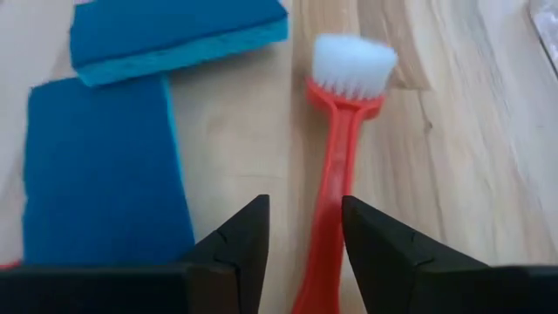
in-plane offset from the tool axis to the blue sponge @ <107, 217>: left by 0.081 m; down by 0.008 m
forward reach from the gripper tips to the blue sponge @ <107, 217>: 0.005 m
